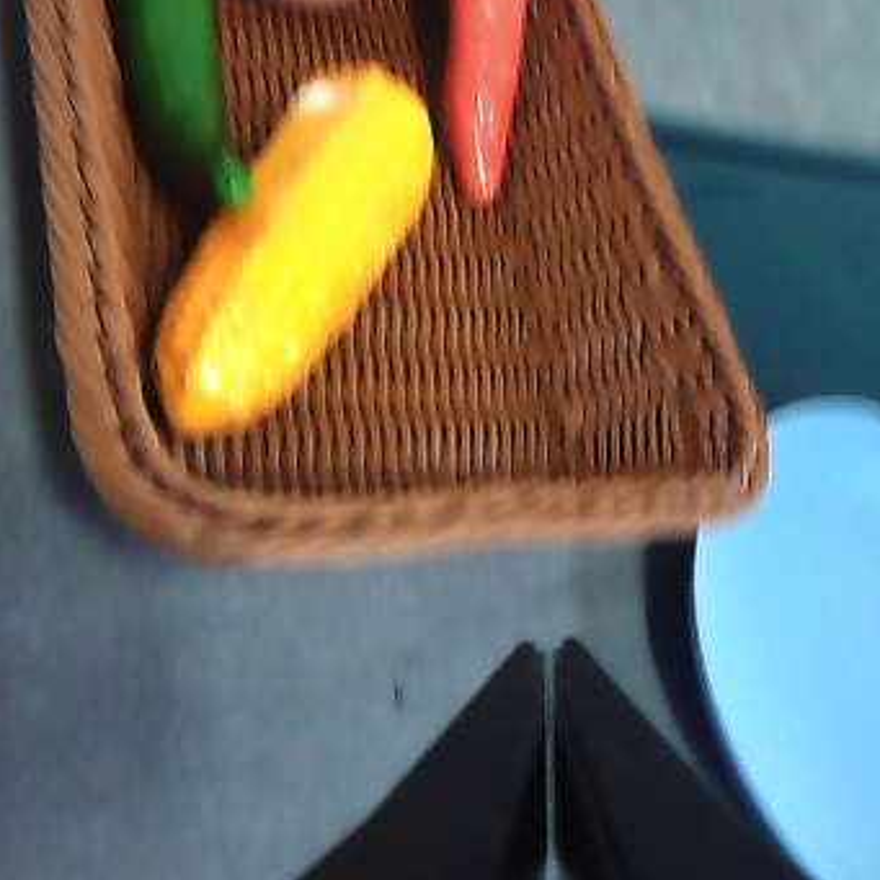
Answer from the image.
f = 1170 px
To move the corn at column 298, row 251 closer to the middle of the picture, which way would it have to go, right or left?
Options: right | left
right
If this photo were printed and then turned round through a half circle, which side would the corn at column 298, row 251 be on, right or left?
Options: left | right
right
